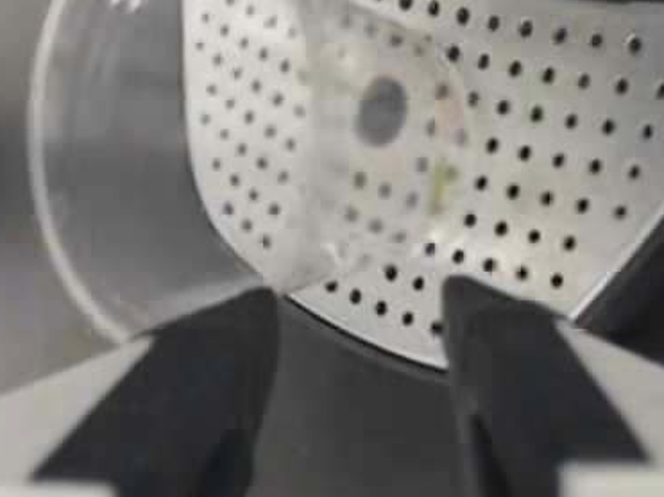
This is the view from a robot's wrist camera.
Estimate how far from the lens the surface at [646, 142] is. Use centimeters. The camera is 24.1 cm from the surface at [646, 142].
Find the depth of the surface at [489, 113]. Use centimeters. About 26.8 cm from the camera.
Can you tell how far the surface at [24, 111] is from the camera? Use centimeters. Looks like 44.9 cm.
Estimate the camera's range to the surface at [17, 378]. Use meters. The depth is 0.453 m.
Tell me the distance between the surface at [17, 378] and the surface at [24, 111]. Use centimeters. Best guess: 10.6 cm.
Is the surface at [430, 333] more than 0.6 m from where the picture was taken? no
